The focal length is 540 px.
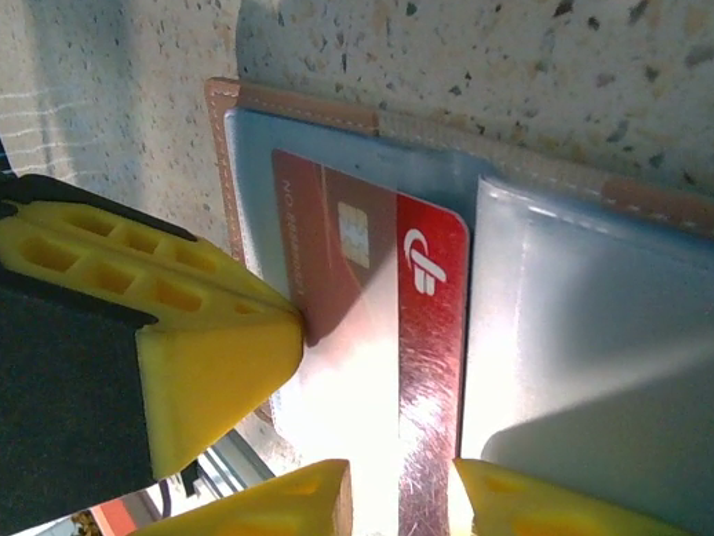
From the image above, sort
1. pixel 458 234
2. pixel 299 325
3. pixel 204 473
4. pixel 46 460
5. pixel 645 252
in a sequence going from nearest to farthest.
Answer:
pixel 645 252
pixel 458 234
pixel 46 460
pixel 299 325
pixel 204 473

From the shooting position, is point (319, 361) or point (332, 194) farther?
point (319, 361)

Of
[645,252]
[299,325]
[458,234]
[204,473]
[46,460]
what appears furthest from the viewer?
[204,473]

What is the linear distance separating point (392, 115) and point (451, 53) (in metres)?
0.017

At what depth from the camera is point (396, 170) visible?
0.088 meters

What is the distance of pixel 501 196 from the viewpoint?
0.237ft

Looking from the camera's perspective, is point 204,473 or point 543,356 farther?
point 204,473

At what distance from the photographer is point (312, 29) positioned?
103mm

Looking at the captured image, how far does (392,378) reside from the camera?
0.105m

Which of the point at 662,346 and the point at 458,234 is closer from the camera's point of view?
the point at 662,346

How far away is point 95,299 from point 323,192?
4.5cm

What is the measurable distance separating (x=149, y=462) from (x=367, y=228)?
2.42 inches

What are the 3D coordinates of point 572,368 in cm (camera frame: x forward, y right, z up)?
(7.0, 2.9, -1.4)

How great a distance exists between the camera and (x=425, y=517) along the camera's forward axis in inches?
4.50

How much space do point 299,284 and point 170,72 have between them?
0.081 metres

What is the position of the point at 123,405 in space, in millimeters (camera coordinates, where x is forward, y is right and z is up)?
(99, -42, -25)

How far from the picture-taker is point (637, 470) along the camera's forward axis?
6.7 centimetres

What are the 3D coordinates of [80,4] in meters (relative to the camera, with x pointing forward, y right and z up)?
(0.203, -0.099, 0.095)

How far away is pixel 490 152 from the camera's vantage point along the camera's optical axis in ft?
0.251

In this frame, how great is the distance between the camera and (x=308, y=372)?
0.435 feet

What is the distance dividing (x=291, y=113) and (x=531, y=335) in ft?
0.222

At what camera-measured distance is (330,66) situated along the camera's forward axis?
10.2 cm
